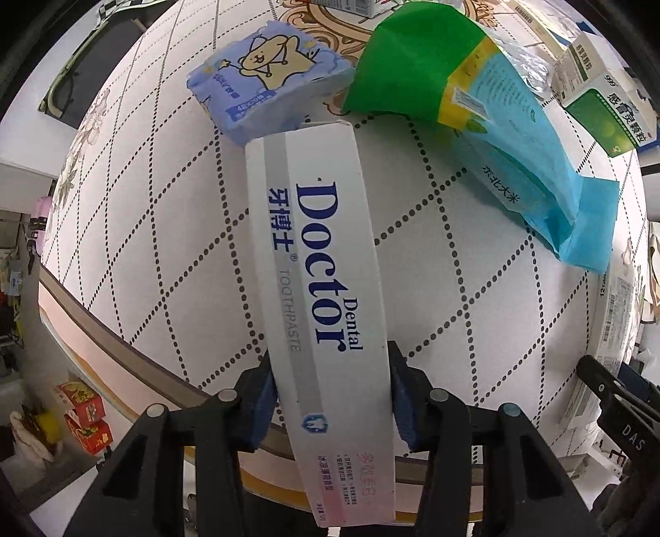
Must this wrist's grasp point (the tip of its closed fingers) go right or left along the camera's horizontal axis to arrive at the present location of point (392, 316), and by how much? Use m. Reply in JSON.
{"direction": "right", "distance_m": 0.035}

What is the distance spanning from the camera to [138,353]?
16.8 centimetres

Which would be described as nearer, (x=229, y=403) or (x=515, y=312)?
(x=229, y=403)

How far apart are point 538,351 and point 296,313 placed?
0.573 feet

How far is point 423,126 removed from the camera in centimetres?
14.2

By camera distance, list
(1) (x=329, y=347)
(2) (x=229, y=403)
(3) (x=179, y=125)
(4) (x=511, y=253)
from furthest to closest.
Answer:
(3) (x=179, y=125), (4) (x=511, y=253), (1) (x=329, y=347), (2) (x=229, y=403)

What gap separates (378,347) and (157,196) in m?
0.197

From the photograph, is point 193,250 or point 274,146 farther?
point 193,250

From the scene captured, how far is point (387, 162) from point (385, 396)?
131mm

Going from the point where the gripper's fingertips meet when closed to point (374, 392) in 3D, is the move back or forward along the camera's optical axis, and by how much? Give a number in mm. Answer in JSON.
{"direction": "back", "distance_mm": 38}

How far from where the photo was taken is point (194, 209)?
0.514ft

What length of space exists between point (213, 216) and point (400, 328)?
0.143 metres

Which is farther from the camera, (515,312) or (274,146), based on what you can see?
(515,312)

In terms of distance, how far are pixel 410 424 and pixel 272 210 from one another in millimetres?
88

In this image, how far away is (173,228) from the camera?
0.159 m

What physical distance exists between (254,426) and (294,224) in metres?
0.069

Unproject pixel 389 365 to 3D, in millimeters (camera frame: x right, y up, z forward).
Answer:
(21, -33, 92)

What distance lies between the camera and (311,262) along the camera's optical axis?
8.9 cm

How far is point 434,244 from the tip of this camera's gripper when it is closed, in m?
0.082

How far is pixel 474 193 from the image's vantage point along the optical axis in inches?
5.47

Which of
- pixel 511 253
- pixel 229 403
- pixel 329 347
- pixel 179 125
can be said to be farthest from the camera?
pixel 179 125

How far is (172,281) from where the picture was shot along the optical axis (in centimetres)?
16.0

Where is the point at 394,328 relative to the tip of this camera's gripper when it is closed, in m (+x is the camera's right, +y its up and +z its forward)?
(0.036, 0.005, 0.016)

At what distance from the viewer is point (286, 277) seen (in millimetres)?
90

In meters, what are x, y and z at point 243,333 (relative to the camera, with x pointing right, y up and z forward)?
(-0.060, -0.036, 0.156)

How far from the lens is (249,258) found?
15.3 cm

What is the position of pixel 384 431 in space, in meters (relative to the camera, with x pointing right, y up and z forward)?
(0.022, -0.067, 0.094)
